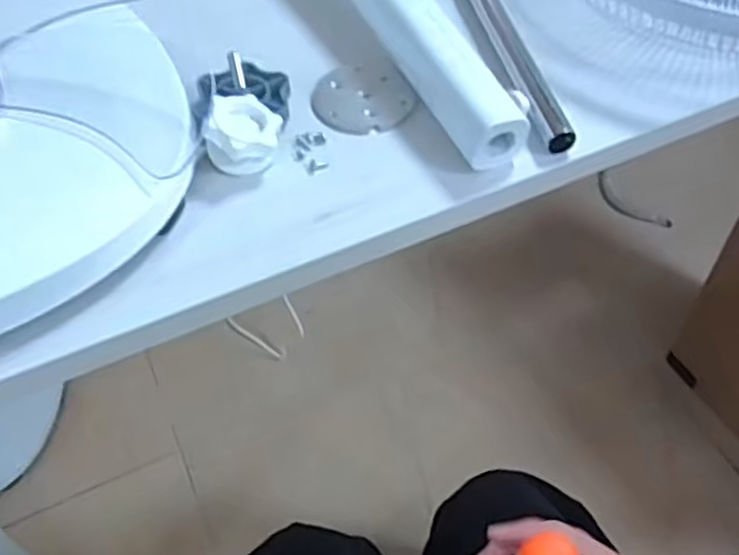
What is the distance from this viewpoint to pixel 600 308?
1288 millimetres

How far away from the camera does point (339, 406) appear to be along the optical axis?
4.097 ft

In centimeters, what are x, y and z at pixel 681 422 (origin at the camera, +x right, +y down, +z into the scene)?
(53.1, 24.6, 119.2)

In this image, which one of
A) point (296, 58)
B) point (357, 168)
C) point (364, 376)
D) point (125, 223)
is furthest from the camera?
point (364, 376)

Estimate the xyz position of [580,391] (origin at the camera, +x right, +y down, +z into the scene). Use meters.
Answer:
(0.377, 0.202, 1.261)

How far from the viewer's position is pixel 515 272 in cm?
131.0

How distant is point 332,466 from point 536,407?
0.393 meters

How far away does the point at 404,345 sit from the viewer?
1.277 m

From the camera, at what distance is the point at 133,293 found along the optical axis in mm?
500

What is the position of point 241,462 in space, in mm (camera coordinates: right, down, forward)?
(-188, 276, 1100)

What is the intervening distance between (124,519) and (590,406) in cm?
78.2

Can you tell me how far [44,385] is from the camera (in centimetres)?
120.6

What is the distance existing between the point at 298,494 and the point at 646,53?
2.549 ft

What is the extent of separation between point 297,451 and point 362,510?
13.6 cm

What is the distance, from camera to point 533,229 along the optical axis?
4.289 feet

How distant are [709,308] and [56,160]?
3.143 ft

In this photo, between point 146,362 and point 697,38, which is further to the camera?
point 146,362

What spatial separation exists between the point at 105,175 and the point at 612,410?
0.997m

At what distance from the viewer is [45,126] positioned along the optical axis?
1.701 feet

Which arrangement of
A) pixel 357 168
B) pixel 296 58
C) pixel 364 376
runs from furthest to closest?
1. pixel 364 376
2. pixel 296 58
3. pixel 357 168

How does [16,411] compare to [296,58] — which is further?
[16,411]

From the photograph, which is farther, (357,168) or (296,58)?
(296,58)

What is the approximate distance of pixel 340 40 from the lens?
2.083 ft
